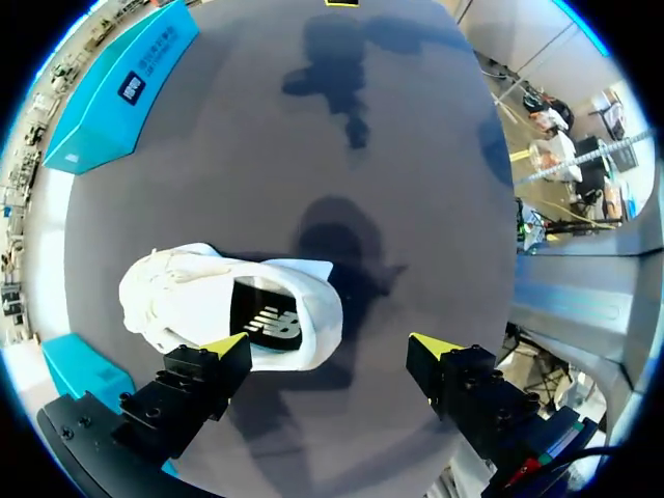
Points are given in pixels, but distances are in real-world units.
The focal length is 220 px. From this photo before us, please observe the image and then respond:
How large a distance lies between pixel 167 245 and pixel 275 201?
0.537 feet

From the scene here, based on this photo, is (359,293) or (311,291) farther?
(359,293)

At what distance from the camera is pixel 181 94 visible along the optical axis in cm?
23.7

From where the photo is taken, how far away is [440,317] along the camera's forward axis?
24.4 cm

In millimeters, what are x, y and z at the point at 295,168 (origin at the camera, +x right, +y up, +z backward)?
(-41, 100, -241)

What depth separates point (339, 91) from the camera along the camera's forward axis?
0.24 metres

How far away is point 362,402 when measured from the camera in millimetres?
241

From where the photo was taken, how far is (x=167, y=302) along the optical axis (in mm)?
157

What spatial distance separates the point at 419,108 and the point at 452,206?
0.15 meters

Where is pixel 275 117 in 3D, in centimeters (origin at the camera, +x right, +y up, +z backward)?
(-7.2, 17.8, -24.1)

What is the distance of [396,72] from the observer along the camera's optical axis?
24.4 cm

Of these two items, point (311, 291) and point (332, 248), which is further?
point (332, 248)

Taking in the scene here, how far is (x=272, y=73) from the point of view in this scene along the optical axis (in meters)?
0.24

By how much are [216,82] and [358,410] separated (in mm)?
540

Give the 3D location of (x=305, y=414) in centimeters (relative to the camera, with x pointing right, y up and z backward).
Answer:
(-3.4, -21.9, -23.9)

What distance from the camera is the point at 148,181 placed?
23.6 cm

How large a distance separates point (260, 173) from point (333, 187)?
0.09m

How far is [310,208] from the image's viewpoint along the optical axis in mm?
241

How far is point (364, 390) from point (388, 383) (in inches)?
1.27

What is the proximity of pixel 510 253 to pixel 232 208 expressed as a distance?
15.34 inches
